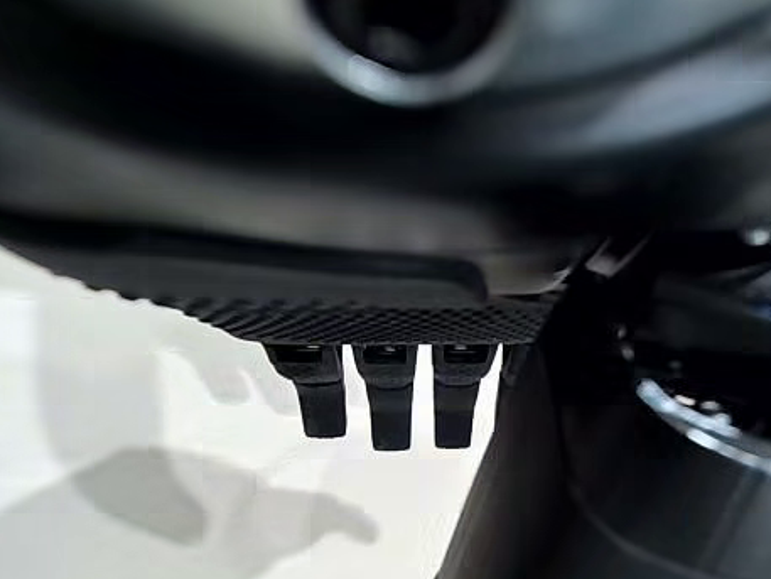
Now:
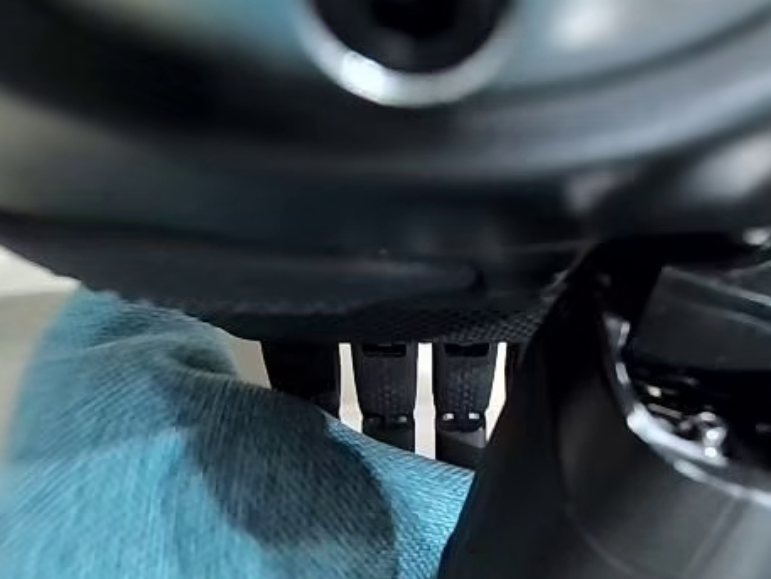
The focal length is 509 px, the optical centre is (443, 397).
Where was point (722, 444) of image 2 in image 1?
on the gripper
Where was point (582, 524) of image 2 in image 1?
on the gripper
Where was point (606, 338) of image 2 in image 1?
on the gripper
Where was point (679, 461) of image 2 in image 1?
moved
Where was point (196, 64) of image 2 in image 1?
on the gripper
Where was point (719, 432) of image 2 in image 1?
on the gripper
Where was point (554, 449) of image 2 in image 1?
on the gripper
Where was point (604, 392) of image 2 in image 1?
on the gripper
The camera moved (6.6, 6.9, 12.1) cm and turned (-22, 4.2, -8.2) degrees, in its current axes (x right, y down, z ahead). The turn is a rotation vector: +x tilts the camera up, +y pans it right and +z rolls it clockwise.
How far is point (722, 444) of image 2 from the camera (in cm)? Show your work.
Same point in image 1: it moves with the camera, so can't triangulate
Estimated depth ≈ 5.9 cm
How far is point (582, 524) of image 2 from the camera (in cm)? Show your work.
Same point in image 1: it moves with the camera, so can't triangulate
Estimated depth ≈ 6.2 cm
